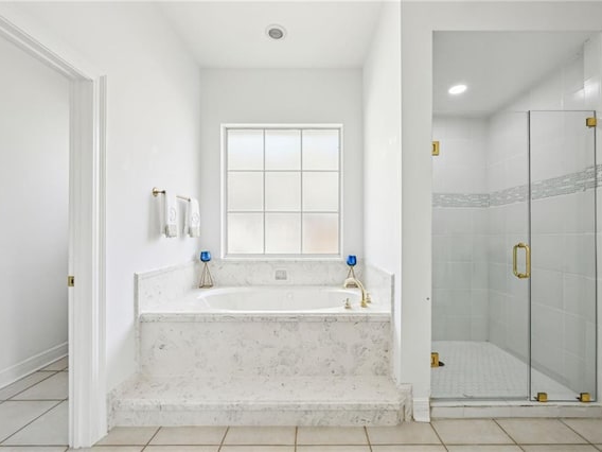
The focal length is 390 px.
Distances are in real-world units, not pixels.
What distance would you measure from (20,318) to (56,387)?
0.63 meters

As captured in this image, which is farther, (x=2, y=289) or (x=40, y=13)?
(x=2, y=289)

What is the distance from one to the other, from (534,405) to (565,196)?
4.10 ft

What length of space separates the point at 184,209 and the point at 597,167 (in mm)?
2912

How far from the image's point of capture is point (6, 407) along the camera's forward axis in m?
2.37

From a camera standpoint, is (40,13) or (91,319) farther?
(91,319)

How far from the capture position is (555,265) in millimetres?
2321

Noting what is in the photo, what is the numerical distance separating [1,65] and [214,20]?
149 cm

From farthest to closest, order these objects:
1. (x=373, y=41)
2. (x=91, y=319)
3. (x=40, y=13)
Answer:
1. (x=373, y=41)
2. (x=91, y=319)
3. (x=40, y=13)

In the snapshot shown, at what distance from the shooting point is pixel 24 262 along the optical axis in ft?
9.77

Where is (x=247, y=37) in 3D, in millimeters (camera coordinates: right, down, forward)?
(-424, -1496, 3091)

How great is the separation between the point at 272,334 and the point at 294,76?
242cm

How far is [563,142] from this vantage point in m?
2.31

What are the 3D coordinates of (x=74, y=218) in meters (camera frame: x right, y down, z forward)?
(-1.13, -0.04, 1.96)

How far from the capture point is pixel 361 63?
352 cm

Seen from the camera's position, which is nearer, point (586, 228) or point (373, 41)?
point (586, 228)

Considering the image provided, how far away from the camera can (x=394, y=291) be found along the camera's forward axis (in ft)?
7.69

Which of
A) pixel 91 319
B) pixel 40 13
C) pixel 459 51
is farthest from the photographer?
pixel 459 51

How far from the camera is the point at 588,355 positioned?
225 cm

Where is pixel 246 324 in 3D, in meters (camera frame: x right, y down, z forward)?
(-0.34, 0.62, 2.46)

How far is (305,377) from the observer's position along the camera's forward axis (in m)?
2.44

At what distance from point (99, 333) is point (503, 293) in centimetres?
231

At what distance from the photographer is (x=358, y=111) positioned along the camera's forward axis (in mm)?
3646
